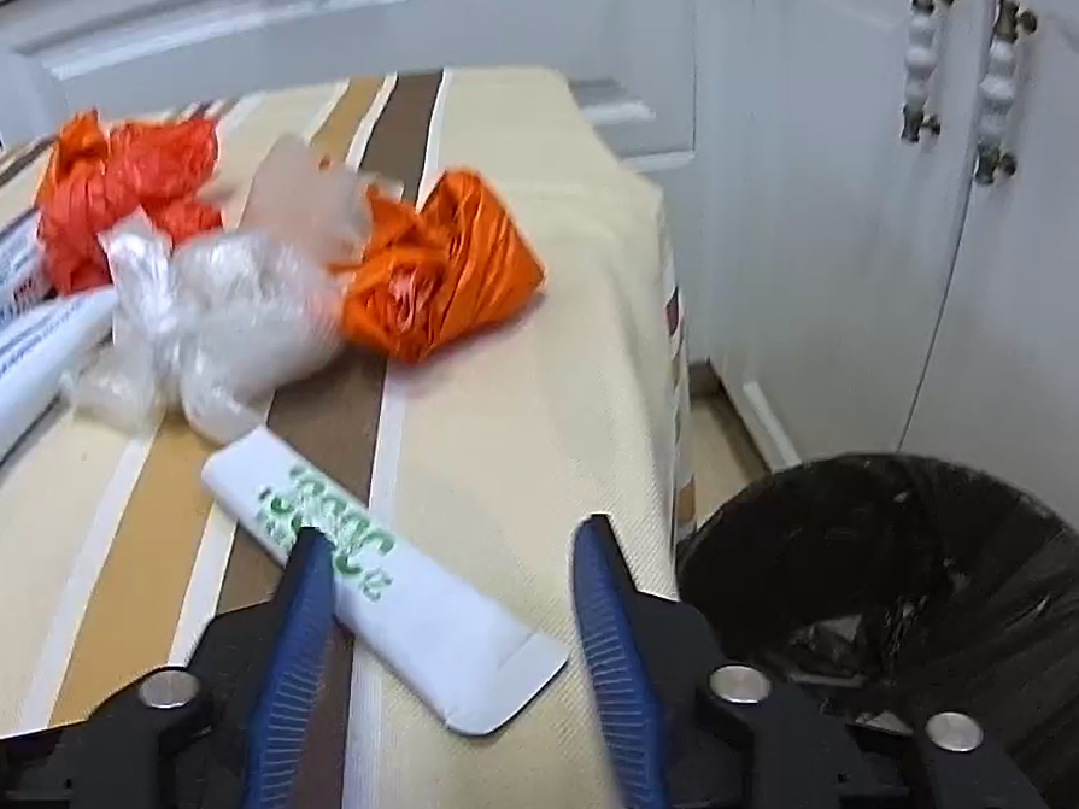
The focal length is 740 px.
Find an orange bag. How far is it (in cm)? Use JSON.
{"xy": [450, 268], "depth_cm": 18.5}
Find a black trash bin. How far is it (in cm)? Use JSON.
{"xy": [912, 584], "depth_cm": 37.8}
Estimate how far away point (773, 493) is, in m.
0.36
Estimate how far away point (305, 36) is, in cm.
66.7
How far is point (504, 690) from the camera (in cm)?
11.4
